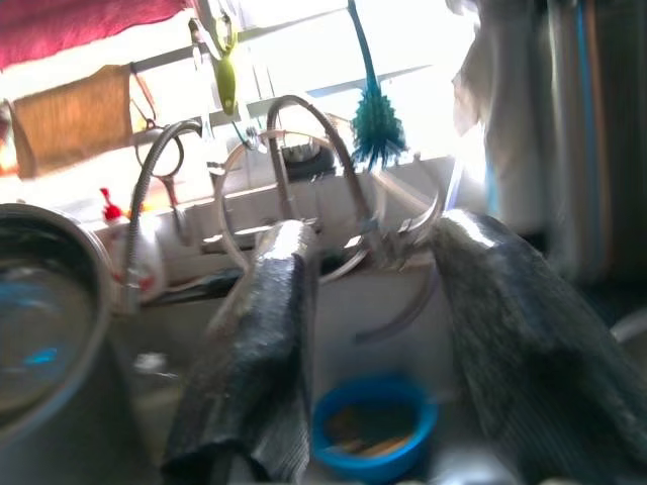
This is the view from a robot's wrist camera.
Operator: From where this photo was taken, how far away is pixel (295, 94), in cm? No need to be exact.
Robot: I'd estimate 48 cm.
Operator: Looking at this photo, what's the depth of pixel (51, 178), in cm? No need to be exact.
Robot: That's 69 cm.
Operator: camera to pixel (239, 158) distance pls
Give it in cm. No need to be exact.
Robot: It's 58 cm away.
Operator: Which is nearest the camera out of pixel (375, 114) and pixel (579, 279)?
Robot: Going with pixel (579, 279).
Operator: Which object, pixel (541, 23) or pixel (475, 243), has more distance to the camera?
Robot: Pixel (541, 23), I'd say.
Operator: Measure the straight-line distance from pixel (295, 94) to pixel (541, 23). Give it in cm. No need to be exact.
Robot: About 26 cm, straight-line.
